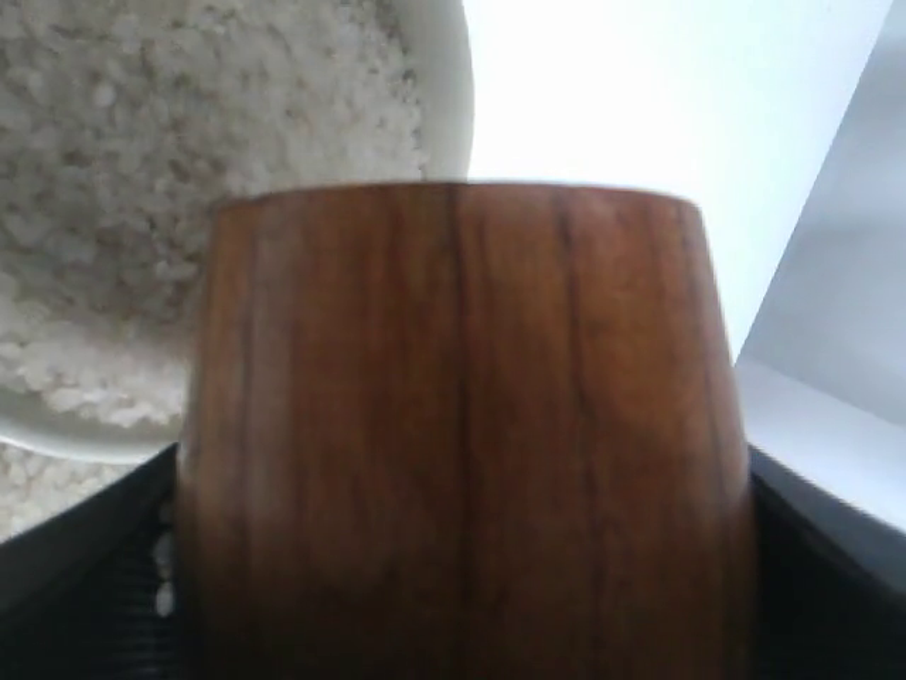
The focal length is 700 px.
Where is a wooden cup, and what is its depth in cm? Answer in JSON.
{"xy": [463, 463], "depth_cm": 6.9}
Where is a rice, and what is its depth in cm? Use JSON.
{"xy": [149, 112], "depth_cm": 12.6}
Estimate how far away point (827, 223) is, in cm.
58.4
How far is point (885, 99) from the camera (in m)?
0.587
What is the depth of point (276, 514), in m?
0.072
